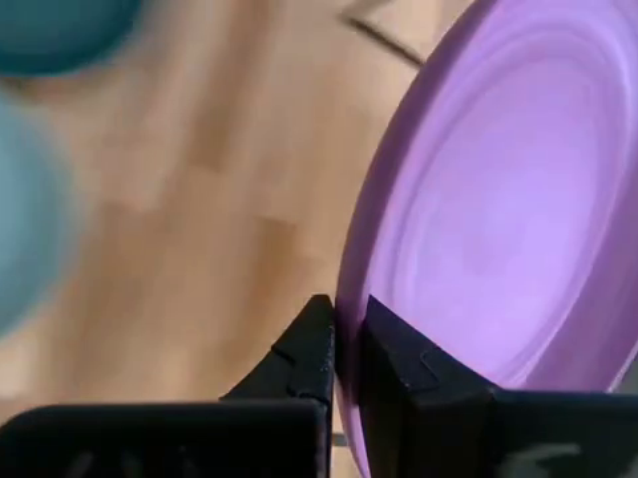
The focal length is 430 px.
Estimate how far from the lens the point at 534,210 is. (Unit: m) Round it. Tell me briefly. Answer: The point at 534,210 appears at a camera distance of 0.16 meters.
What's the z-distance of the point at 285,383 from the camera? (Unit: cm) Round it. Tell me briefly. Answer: The point at 285,383 lies at roughly 6 centimeters from the camera.
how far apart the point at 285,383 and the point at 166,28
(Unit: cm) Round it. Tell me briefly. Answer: The distance separating the point at 285,383 and the point at 166,28 is roughly 35 centimeters.
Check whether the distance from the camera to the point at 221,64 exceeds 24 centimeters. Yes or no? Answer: Yes.
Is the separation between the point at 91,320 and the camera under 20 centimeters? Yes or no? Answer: No.
